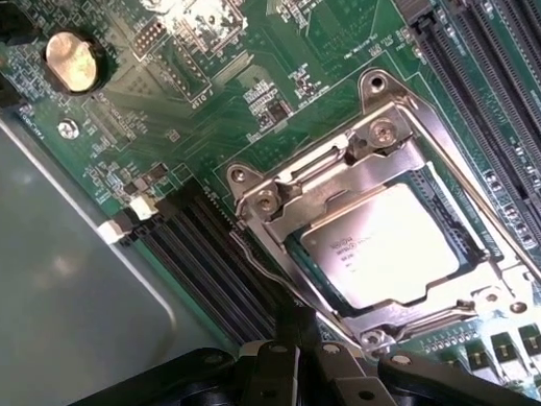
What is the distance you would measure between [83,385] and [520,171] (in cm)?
15.5

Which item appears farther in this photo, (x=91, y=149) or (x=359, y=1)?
(x=91, y=149)

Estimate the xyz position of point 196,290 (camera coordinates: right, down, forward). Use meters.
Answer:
(-0.031, 0.037, 0.173)

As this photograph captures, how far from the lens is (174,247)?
165 mm

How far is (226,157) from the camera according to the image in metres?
0.146

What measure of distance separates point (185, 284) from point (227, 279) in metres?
0.020

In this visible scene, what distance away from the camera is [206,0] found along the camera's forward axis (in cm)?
12.4

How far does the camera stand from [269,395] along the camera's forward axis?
0.284ft

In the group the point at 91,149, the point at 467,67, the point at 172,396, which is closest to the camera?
the point at 172,396

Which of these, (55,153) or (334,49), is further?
(55,153)

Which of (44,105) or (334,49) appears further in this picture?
(44,105)

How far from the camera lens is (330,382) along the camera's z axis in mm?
90

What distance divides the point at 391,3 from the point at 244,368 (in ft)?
0.347

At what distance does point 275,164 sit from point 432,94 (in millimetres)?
54

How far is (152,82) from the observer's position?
0.459 ft

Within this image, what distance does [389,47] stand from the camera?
118mm

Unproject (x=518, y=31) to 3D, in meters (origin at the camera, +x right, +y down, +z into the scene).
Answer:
(0.063, -0.044, 0.105)

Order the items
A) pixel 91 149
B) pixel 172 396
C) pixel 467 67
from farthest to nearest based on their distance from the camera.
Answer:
pixel 91 149
pixel 467 67
pixel 172 396

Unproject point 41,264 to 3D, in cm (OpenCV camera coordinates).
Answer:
(-8.2, 2.2, 14.4)

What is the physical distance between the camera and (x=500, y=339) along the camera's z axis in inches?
6.05

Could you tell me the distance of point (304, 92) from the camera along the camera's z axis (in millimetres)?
129

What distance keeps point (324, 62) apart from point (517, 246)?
0.086 m

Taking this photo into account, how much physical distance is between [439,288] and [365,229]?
0.113ft
